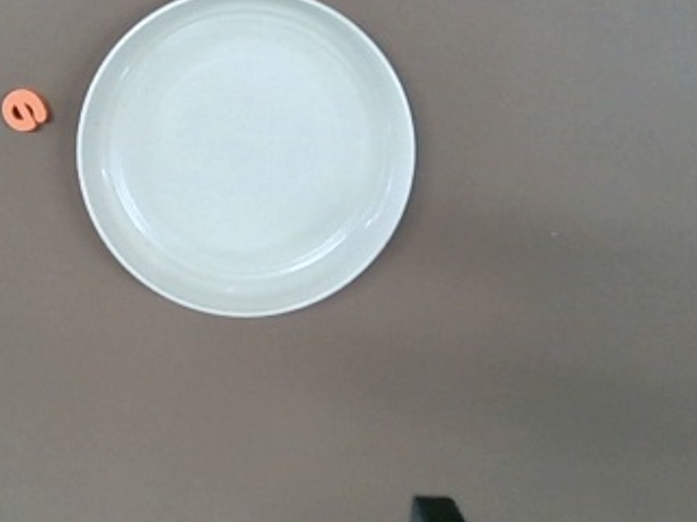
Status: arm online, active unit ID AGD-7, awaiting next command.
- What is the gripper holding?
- The gripper doesn't appear to be holding anything.
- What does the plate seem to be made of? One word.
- Ceramic
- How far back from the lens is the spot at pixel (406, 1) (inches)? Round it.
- approximately 20 inches
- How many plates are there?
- There is one plate.
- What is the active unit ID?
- The active unit ID is AGD-7.
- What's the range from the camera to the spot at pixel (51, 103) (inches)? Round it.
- approximately 19 inches
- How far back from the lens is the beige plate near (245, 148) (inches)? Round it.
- approximately 20 inches
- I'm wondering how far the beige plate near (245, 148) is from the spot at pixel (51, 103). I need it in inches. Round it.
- approximately 5 inches
